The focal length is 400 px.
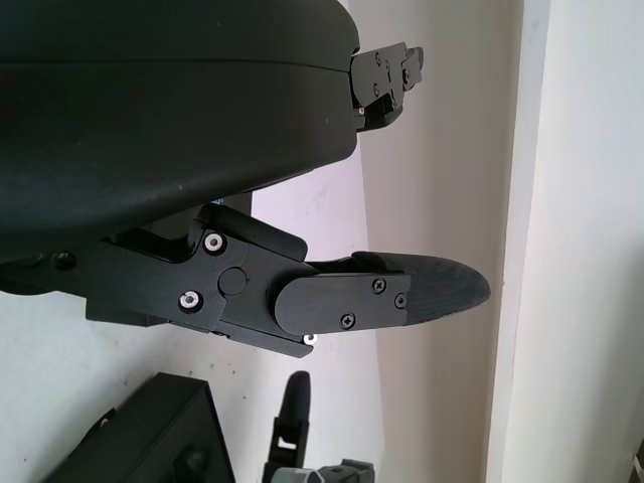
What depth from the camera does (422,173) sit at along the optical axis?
571 mm

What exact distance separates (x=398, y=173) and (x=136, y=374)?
450 mm

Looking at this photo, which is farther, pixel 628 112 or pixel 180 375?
pixel 628 112

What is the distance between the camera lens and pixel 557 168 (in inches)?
19.73

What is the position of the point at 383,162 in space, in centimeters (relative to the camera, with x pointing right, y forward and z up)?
(9.1, 58.2, 11.1)

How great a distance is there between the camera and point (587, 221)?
0.52 meters

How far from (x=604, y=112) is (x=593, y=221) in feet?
0.46

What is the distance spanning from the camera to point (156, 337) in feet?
0.81

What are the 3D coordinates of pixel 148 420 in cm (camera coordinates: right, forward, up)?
(-9.4, 21.2, -9.9)

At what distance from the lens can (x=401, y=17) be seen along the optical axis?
0.50 meters

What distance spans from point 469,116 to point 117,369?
0.49 metres

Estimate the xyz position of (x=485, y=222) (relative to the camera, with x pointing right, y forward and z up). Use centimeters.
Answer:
(23.7, 56.9, 2.2)

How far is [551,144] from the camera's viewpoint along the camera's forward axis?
1.612ft

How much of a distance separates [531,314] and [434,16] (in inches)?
17.35

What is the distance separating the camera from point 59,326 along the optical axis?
18.7cm

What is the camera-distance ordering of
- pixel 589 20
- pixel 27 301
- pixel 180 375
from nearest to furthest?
1. pixel 27 301
2. pixel 180 375
3. pixel 589 20

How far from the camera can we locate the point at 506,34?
18.48 inches

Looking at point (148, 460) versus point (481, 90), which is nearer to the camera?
point (148, 460)

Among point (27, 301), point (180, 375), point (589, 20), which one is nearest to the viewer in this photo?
point (27, 301)

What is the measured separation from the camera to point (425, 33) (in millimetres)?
495

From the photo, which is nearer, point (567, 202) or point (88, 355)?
point (88, 355)

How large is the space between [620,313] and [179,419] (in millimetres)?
612

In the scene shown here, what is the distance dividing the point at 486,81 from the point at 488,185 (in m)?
0.14
